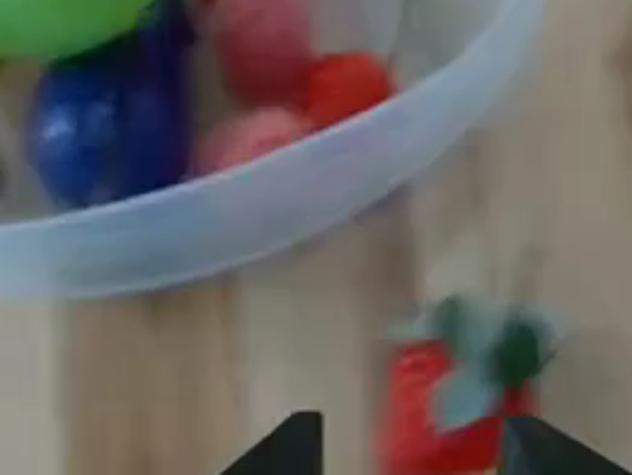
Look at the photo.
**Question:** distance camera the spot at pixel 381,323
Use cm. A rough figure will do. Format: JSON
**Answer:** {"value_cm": 18}

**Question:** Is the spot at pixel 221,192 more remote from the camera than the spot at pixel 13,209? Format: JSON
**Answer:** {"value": false}

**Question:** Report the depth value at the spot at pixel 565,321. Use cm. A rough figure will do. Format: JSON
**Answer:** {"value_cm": 18}

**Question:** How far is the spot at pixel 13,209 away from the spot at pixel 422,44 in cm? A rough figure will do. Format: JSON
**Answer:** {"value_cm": 11}

